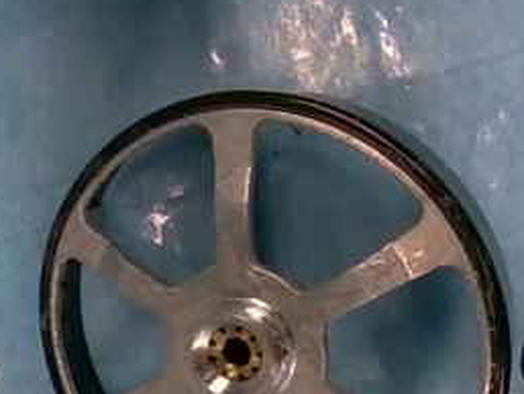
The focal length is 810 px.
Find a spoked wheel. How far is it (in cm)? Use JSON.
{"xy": [245, 331], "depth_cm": 13.3}
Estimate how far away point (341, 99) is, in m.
0.15
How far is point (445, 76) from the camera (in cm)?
14.7
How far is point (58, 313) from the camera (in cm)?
15.6
